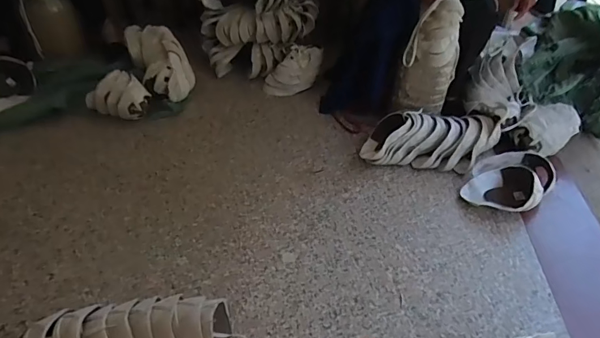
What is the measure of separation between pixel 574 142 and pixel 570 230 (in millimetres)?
509

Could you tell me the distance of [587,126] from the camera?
154.2 centimetres

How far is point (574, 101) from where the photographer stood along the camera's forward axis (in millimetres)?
1513

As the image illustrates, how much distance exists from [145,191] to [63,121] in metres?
0.52

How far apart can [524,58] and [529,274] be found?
3.116ft

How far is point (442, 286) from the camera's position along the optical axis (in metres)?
0.96

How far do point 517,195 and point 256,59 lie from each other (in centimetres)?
110.8

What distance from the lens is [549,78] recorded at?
4.924 ft

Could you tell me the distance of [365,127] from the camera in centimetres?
144.3

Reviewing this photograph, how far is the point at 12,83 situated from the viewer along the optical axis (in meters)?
1.50

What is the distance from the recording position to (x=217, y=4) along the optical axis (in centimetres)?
171.8

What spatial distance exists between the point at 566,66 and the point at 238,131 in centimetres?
123.6

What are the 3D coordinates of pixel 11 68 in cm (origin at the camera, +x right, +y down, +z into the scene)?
(-107.8, -37.6, 151.0)

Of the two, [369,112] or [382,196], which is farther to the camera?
[369,112]

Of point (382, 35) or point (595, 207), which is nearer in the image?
point (595, 207)

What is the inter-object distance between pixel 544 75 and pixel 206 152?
1262 mm

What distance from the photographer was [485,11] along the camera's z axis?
4.339 feet

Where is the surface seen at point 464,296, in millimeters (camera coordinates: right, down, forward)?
(384, 297, 944)

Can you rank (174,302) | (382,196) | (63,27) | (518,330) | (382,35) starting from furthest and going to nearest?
1. (63,27)
2. (382,35)
3. (382,196)
4. (518,330)
5. (174,302)

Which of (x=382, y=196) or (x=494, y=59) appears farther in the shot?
(x=494, y=59)

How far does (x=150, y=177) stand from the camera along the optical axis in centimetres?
120.2

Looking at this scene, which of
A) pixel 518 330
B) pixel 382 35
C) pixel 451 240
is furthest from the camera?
pixel 382 35

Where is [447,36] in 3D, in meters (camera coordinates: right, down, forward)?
(0.464, -0.416, 1.272)
